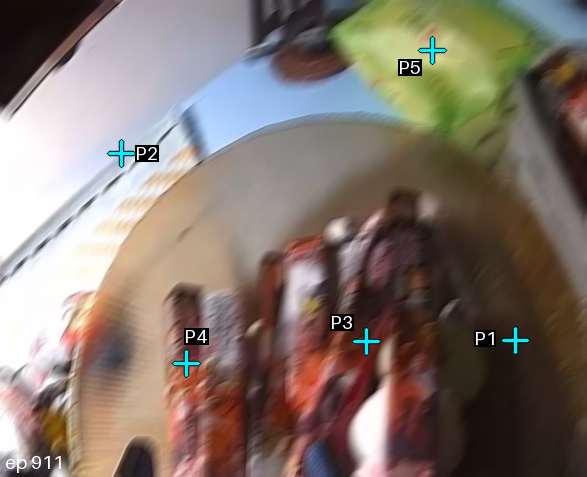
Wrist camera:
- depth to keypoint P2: 17.6 inches.
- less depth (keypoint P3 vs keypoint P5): Keypoint P3.
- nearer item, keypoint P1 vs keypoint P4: Keypoint P1.
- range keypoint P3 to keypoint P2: 14.5 inches.
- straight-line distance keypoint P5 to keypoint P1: 6.3 inches.
